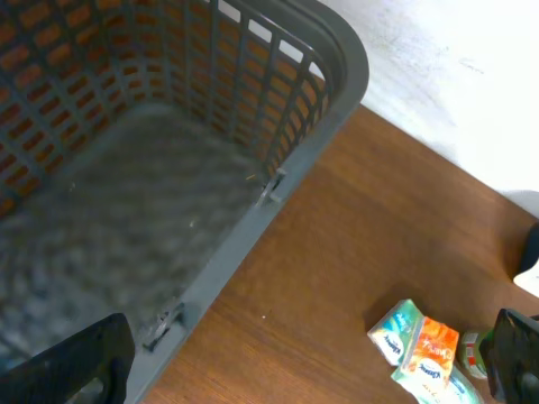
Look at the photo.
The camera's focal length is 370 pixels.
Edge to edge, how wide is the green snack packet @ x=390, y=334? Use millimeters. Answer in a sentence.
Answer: From the image, the width of the green snack packet @ x=390, y=334 is estimated at 43 mm.
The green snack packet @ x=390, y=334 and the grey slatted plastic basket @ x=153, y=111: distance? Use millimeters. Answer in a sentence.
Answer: In the real scene, the green snack packet @ x=390, y=334 and the grey slatted plastic basket @ x=153, y=111 are separated by 439 mm, point to point.
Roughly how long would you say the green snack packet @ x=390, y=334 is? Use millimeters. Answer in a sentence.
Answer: The maximum extent of the green snack packet @ x=390, y=334 is roughly 73 mm.
